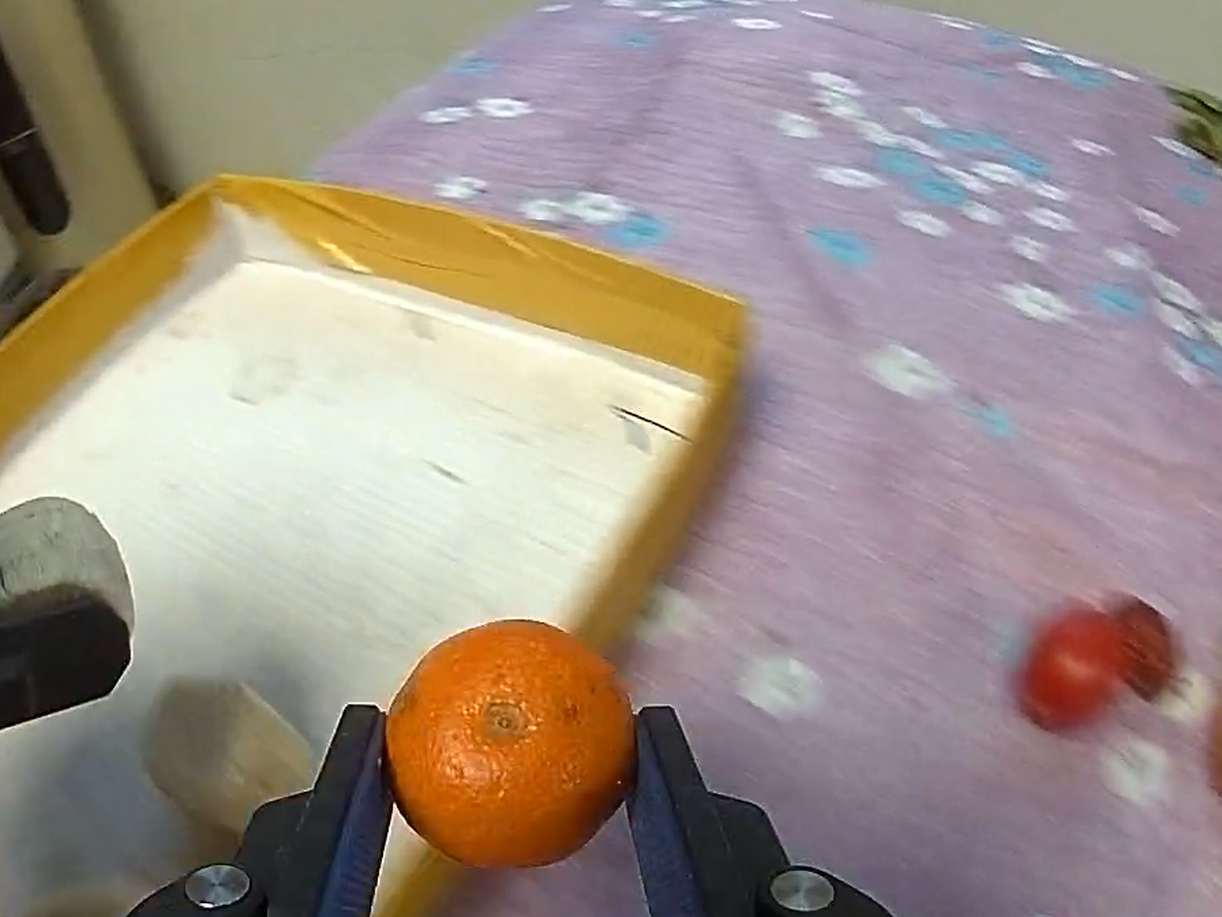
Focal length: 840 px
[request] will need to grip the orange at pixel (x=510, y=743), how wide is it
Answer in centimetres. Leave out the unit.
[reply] 3.3
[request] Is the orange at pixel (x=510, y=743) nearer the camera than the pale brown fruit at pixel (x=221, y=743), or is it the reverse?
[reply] orange
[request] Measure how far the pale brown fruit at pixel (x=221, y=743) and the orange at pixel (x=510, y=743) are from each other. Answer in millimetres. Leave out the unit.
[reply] 100
